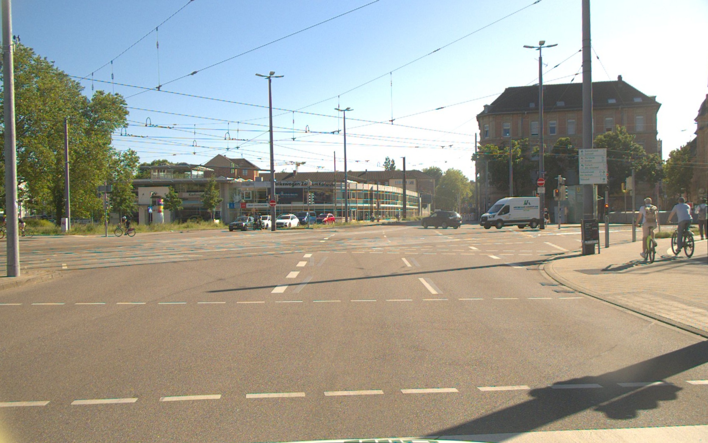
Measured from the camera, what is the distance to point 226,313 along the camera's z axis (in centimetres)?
958

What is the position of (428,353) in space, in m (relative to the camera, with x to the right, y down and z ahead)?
(0.81, 1.51, 6.96)

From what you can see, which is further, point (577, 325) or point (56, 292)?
point (56, 292)

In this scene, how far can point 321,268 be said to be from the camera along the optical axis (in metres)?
17.5

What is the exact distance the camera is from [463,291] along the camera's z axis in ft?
41.2

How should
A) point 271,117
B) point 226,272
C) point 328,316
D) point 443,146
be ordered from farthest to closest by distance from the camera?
1. point 271,117
2. point 443,146
3. point 226,272
4. point 328,316

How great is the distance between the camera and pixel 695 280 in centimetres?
1322

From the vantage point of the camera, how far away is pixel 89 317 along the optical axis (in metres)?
9.19

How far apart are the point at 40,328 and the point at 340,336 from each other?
163 inches

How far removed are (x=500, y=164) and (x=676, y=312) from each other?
70.6 metres

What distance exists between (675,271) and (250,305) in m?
10.8

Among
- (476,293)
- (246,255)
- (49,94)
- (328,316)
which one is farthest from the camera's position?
(49,94)

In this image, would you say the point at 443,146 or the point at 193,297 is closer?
the point at 193,297

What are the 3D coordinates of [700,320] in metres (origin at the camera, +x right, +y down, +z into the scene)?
(5.09, 1.47, 8.90)

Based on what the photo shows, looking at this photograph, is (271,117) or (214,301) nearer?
(214,301)

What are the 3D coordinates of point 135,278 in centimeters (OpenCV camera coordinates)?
(-552, 142, 1467)

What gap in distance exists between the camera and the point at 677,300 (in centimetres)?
1076

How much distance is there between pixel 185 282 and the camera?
14122mm

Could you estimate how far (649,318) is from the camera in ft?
30.4

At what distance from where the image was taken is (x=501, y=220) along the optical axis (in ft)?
172

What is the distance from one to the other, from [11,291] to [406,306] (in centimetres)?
802

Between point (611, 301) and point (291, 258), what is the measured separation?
11572 millimetres

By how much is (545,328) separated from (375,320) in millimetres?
2433
